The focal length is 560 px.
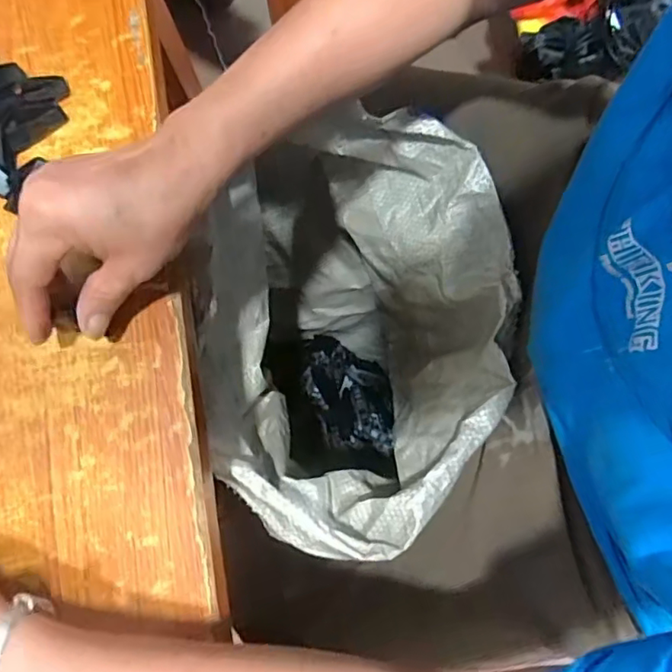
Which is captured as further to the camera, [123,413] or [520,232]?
[520,232]

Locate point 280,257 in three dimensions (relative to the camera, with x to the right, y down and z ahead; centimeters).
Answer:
(-7.2, -10.3, 73.1)

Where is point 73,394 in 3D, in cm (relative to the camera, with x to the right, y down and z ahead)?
(-16.4, 3.6, 36.1)

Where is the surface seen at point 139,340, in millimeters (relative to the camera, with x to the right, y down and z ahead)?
(-124, 3, 363)

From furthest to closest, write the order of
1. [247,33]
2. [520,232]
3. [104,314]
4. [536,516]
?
[247,33], [520,232], [536,516], [104,314]

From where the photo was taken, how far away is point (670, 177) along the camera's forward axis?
286 millimetres

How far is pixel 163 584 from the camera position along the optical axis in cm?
34.1

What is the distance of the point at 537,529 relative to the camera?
433mm

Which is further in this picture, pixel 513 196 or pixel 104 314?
pixel 513 196

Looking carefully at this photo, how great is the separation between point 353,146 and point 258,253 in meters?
0.134

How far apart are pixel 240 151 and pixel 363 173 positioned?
0.898 feet

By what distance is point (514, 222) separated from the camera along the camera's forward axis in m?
0.488

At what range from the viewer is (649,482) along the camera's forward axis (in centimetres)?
26.5

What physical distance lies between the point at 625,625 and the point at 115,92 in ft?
1.766

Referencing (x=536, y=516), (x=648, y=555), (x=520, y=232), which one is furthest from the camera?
(x=520, y=232)

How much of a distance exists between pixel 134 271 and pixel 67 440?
12.4 cm

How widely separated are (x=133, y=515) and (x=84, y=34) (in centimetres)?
32.9

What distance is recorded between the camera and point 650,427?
10.96 inches

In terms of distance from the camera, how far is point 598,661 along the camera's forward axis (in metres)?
0.219

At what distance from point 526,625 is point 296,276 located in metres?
0.521

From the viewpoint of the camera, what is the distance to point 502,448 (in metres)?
0.463

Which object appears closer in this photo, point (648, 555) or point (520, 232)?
point (648, 555)

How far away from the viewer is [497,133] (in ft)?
1.614
